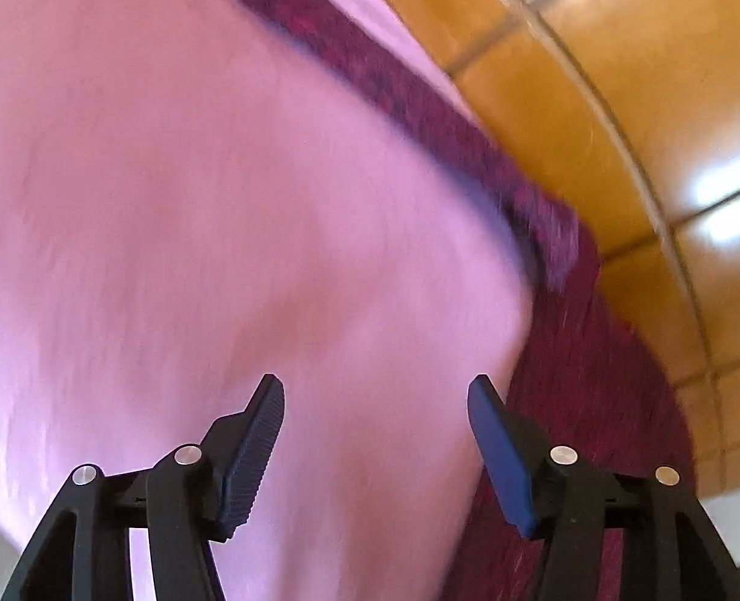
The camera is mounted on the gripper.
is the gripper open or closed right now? The gripper is open.
how far apart the pink garment @ (165, 188) and pixel (288, 246)
(in cm) No need to be exact. 6 cm.
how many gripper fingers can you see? Two gripper fingers are visible.
From the viewpoint of this shot, is pixel (205, 233) under 9.3 cm away? No.
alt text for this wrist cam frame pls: Gripper over pink and maroon fabric beside orange-brown tiles
Compare the pink garment @ (165, 188) with pixel (380, 255): which one is closer to the camera? The pink garment @ (165, 188).
